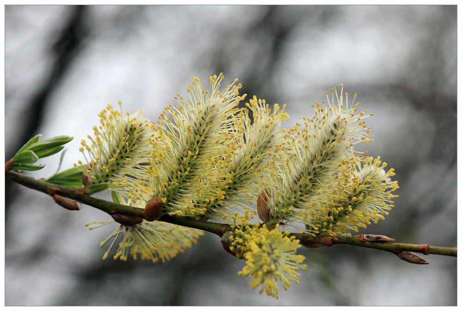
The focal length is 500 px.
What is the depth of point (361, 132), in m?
0.106
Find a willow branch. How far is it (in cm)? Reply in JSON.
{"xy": [215, 225], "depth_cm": 10.7}
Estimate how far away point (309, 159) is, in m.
0.103
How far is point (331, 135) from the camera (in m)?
0.102
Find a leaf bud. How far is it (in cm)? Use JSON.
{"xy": [375, 238], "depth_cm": 9.7}
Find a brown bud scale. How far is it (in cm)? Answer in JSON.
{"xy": [411, 257], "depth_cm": 9.7}
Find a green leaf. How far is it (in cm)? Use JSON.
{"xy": [49, 146], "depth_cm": 11.9}
